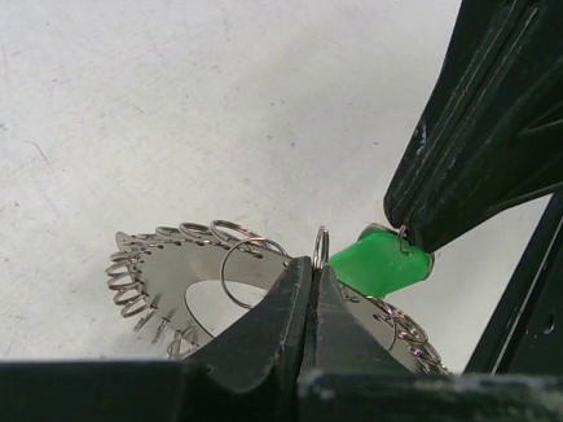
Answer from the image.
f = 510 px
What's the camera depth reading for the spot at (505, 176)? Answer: 0.134 meters
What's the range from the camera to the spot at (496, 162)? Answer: 0.127 meters
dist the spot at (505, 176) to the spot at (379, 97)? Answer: 0.308 meters
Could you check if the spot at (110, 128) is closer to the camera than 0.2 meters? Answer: Nope
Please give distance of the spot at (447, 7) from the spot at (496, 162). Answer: 0.465 meters
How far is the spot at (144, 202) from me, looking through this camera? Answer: 0.320 meters
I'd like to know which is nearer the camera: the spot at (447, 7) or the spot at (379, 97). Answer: The spot at (379, 97)
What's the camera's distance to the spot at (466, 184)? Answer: 0.128 meters
